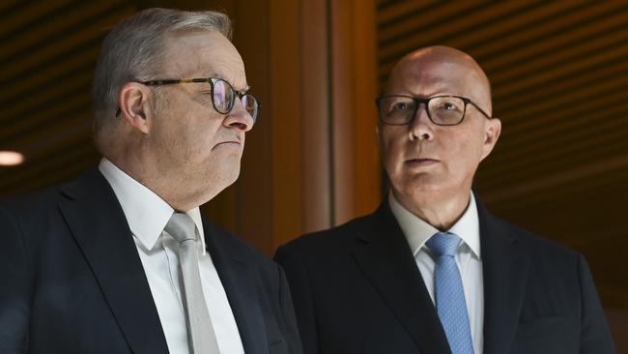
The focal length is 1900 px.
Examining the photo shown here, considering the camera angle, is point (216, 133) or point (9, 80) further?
point (9, 80)

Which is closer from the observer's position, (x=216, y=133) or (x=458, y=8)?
(x=216, y=133)

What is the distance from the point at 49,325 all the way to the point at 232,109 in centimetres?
66

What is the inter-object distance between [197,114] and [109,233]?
33 centimetres

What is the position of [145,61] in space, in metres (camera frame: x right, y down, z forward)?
(-0.33, -0.22, 3.69)

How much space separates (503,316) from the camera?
4.25 m

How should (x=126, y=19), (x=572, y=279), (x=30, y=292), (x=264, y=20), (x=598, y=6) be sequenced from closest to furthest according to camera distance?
(x=30, y=292) → (x=126, y=19) → (x=572, y=279) → (x=264, y=20) → (x=598, y=6)

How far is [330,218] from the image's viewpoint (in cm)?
671

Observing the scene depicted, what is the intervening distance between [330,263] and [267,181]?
7.15 feet

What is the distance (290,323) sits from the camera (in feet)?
12.9

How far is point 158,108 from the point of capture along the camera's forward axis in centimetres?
368

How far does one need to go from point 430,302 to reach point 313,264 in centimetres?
35

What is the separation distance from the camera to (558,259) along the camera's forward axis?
15.0ft

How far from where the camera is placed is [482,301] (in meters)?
4.34

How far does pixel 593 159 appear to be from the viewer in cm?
887

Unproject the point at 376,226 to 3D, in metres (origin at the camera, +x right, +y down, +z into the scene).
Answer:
(0.15, 0.12, 4.58)

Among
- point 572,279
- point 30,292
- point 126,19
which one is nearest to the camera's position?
point 30,292

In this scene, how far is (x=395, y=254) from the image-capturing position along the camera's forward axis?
4.42m

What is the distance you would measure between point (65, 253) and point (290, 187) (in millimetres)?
3330

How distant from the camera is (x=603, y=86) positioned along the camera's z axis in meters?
8.87

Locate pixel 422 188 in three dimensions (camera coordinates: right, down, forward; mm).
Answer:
(254, 26, 4433)

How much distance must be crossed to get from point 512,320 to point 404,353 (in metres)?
0.26

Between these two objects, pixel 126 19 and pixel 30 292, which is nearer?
pixel 30 292
